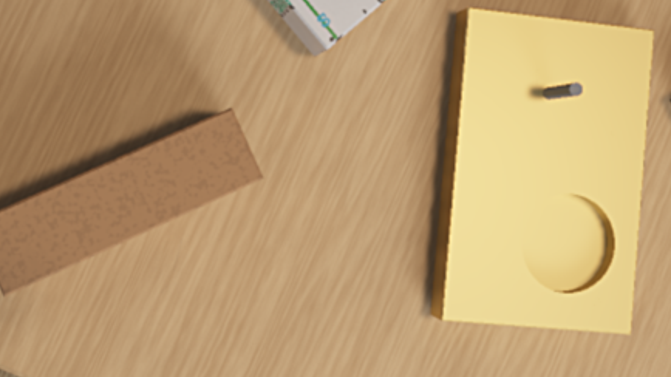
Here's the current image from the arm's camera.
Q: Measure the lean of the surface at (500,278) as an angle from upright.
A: 90°
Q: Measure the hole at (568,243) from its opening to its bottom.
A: 7 mm
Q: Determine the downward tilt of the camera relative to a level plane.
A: 78°
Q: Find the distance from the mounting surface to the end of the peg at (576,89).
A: 22 mm
